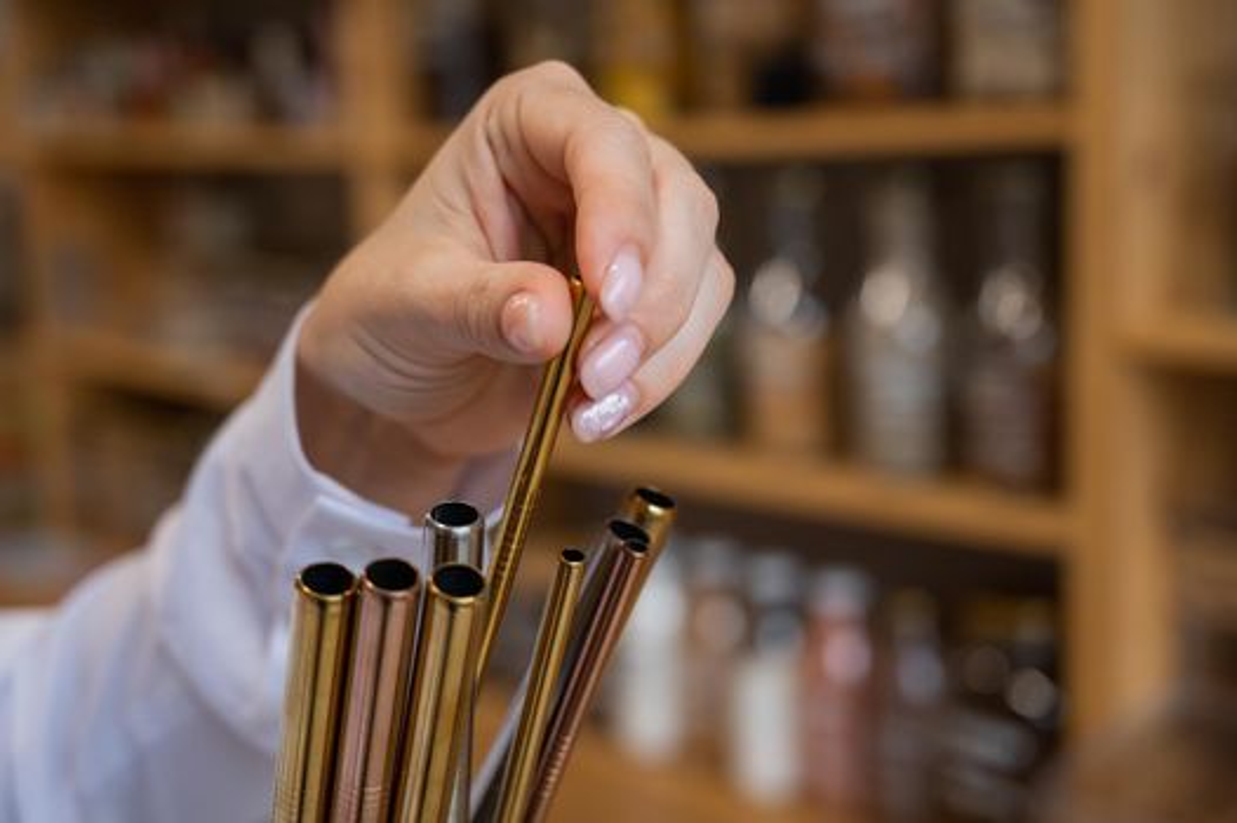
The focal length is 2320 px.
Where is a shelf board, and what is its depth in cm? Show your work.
Position in the image: (845, 132)
Edges: (403, 142), (1066, 128)
Span in the image = √((1066 − 403)² + (142 − 128)²) = 663 px
Real span ≈ 51.1 cm
Distance from the camera = focal length × real span ÷ span in the image = 2320 × 51.1 ÷ 663 = 178.8 cm
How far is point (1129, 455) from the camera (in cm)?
167.0
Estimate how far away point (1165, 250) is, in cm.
164.8
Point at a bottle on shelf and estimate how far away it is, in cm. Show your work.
Position in the image: (1012, 339)
Edges: (1007, 485), (1017, 165)
Span in the image = √((1017 − 1007)² + (485 − 165)²) = 320 px
Real span ≈ 24.4 cm
Distance from the camera = focal length × real span ÷ span in the image = 2320 × 24.4 ÷ 320 = 176.9 cm
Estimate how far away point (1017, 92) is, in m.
1.706
